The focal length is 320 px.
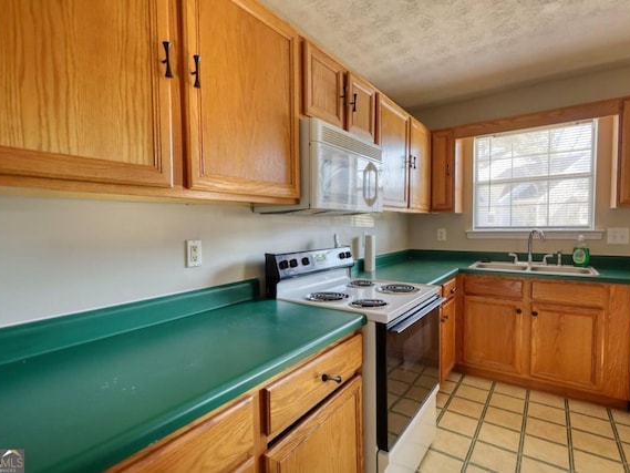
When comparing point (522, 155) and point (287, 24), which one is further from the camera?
point (522, 155)

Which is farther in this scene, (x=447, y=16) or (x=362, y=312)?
(x=447, y=16)

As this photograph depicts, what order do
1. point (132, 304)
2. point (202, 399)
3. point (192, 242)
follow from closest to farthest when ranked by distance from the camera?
1. point (202, 399)
2. point (132, 304)
3. point (192, 242)

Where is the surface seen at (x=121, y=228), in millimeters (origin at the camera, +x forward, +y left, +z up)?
(1139, 691, 28)

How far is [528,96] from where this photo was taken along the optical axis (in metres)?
2.75

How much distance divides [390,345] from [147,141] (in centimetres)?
113

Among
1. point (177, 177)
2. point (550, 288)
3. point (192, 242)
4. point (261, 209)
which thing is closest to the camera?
point (177, 177)

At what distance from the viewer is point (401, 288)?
1860mm

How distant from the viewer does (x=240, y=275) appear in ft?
5.21

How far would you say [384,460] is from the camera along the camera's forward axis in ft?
4.27

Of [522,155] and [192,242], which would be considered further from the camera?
[522,155]

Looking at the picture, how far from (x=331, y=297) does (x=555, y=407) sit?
1809 mm

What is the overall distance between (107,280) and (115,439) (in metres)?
0.69

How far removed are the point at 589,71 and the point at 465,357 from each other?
2.37m

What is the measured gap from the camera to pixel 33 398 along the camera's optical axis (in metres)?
0.69

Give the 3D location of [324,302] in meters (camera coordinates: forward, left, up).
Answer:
(1.53, -0.04, -0.31)

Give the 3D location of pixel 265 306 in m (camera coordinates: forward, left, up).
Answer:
(1.48, 0.23, -0.32)

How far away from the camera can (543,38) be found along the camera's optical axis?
6.74 ft

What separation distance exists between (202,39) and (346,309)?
1.11m

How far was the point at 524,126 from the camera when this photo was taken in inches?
105

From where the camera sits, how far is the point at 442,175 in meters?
2.99

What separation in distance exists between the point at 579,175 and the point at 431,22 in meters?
1.83

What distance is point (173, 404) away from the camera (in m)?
0.65
